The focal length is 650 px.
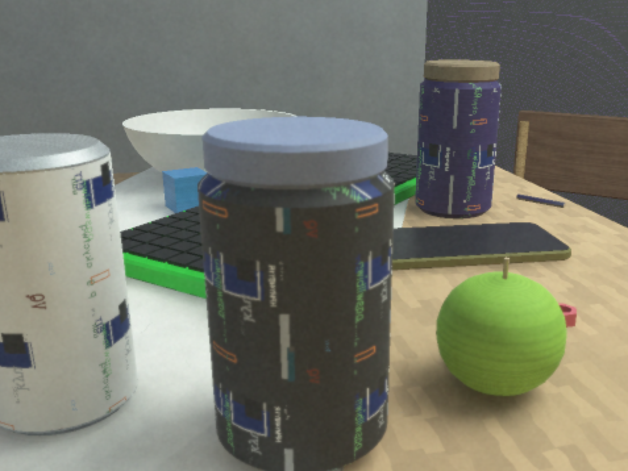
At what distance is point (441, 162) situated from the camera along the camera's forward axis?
57.6 cm

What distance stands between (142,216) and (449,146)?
28.5 cm

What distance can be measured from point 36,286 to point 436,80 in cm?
40.2

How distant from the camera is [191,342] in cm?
36.9

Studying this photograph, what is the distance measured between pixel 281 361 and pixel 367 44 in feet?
2.879

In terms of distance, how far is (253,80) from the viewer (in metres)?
1.020

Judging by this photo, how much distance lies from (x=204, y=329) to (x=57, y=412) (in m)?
0.114

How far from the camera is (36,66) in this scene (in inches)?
37.75

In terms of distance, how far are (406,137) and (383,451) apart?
87.0 cm

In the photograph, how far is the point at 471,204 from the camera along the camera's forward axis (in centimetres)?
58.4

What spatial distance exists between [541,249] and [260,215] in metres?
0.326

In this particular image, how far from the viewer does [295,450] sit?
0.247 meters

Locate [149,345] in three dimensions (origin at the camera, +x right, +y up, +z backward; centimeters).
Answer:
(-9.1, -6.1, -36.7)

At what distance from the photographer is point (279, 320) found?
0.230 meters

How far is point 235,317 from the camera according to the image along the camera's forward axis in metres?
0.238

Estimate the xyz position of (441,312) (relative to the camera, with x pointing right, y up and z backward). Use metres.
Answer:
(0.062, -0.037, -0.312)

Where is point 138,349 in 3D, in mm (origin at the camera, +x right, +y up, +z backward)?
(-96, -63, -363)

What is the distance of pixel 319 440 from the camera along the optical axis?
0.809ft
